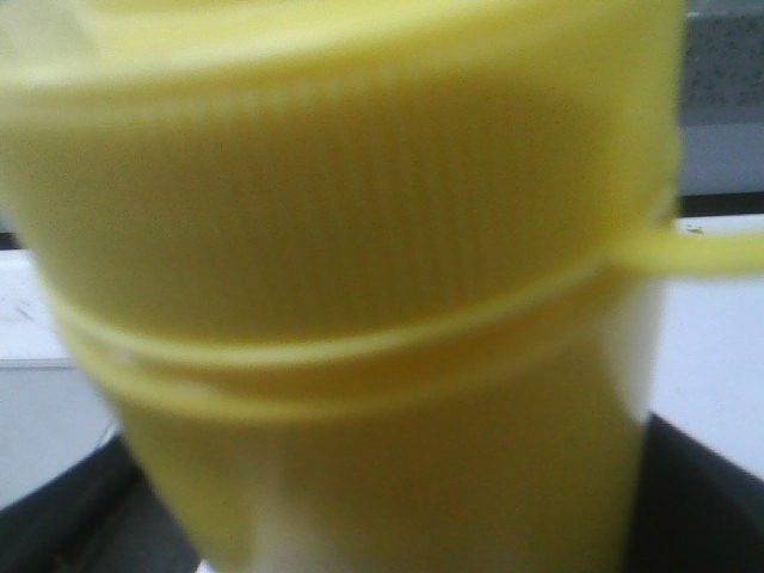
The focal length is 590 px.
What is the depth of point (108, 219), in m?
0.217
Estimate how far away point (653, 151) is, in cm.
24.4
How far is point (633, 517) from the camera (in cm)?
9.0
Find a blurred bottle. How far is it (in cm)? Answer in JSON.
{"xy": [358, 239], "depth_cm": 19.6}
